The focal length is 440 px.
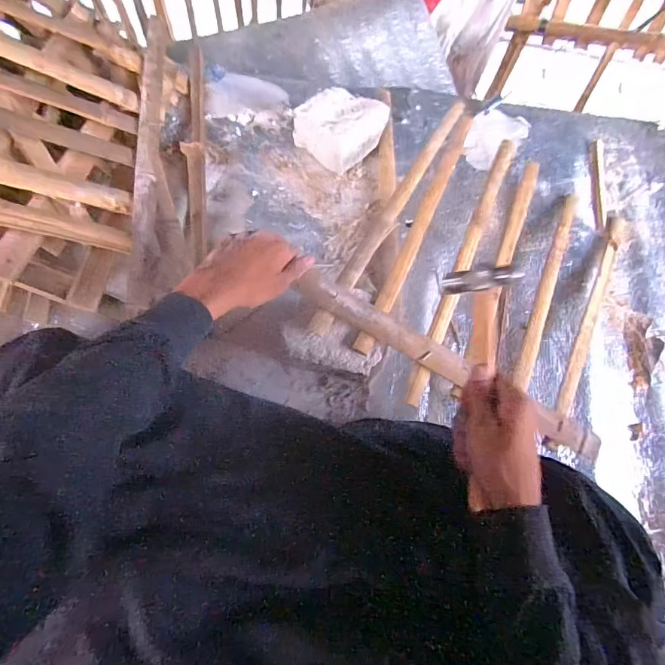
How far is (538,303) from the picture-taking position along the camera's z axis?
665 millimetres

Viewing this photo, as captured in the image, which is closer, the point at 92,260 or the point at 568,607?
the point at 568,607

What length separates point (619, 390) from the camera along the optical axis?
26.18 inches

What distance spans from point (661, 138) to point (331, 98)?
0.624 metres

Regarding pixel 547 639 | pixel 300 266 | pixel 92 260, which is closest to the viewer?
pixel 547 639

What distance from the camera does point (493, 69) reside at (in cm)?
142.7

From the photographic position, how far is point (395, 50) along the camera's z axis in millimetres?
1089

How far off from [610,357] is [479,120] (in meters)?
0.505

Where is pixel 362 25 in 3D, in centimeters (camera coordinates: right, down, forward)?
(6.8, -71.1, 106.5)

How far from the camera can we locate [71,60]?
0.707 m

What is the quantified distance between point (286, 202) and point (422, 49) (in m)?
0.673

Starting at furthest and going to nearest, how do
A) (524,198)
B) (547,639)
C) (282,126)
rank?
(282,126) → (524,198) → (547,639)

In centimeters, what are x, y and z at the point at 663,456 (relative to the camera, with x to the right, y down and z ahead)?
(45.7, 17.3, 62.5)

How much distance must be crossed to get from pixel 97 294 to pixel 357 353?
0.375 metres

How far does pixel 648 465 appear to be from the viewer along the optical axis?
24.35 inches

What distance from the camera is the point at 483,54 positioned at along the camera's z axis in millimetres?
1257

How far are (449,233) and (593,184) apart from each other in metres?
0.279

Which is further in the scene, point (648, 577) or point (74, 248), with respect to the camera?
point (74, 248)

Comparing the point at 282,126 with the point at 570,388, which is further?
the point at 282,126

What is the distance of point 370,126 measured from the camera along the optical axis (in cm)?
76.3

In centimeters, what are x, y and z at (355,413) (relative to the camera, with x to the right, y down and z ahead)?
(3.2, 11.5, 61.9)

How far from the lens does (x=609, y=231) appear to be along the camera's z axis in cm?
77.0

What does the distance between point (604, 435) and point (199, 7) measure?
5.416 ft
